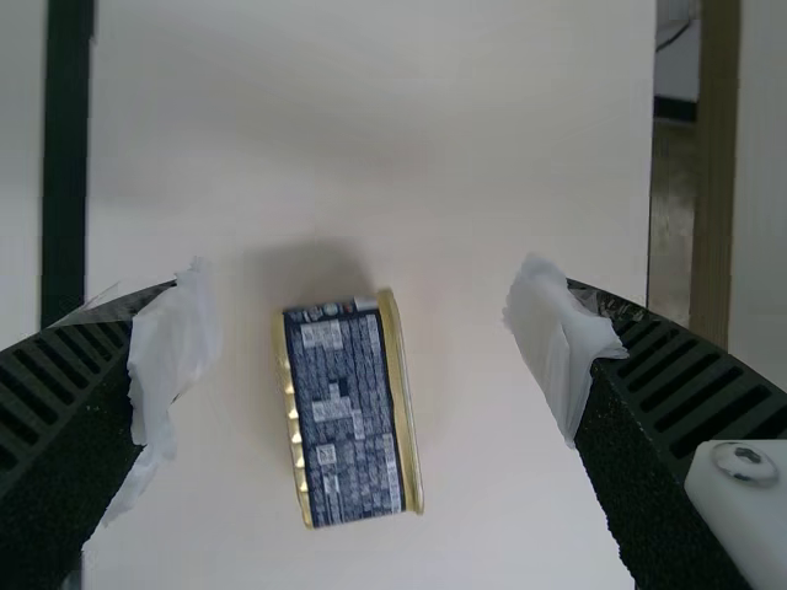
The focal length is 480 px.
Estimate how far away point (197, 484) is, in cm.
23.1
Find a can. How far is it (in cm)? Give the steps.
Location: (340, 349)
Opposite edges: (331, 302), (365, 517)
Span in the image = √((365 − 331)² + (517 − 302)²) = 218 px
True span ≈ 8.9 cm
Distance = focal length × true span ÷ span in the image = 480 × 8.9 ÷ 218 = 19.6 cm
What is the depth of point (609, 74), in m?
0.279
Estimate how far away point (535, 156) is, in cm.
26.9
